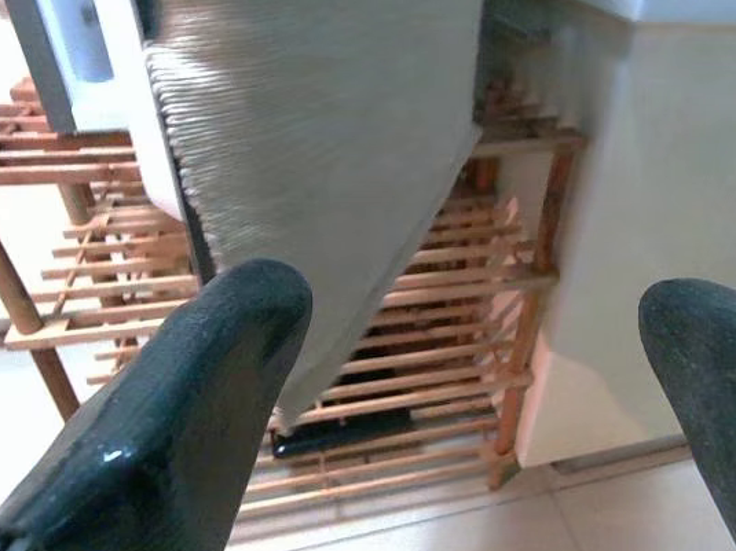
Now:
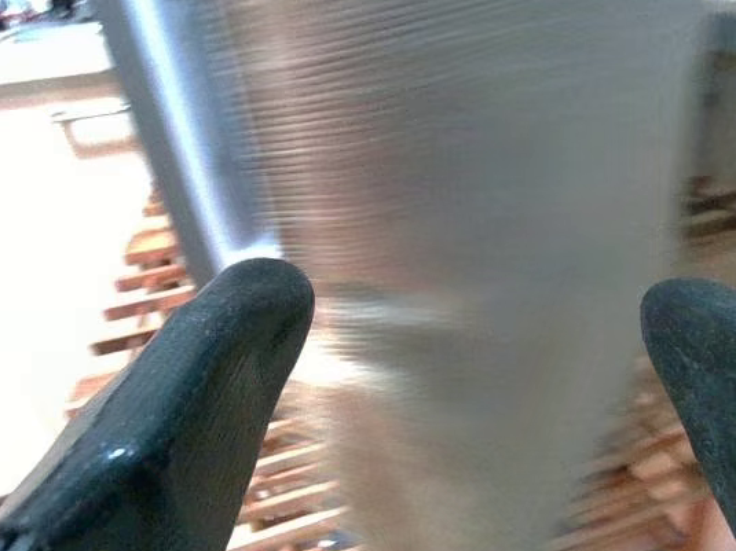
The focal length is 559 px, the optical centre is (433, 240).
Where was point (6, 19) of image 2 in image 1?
out of view
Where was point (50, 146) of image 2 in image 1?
out of view
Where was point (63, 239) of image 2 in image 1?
out of view
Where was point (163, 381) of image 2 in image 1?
on the gripper
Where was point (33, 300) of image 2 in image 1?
out of view
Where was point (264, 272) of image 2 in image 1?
on the gripper
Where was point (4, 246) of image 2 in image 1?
out of view
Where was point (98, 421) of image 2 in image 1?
on the gripper
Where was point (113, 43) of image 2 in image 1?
out of view
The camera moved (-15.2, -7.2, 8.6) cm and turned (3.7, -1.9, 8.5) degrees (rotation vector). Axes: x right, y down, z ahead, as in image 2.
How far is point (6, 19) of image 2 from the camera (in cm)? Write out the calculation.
Match in image 1: out of view, so can't triangulate
Depth by eye: about 101.5 cm
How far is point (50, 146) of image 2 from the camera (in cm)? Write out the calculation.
Match in image 1: out of view, so can't triangulate
Depth by eye: about 76.7 cm
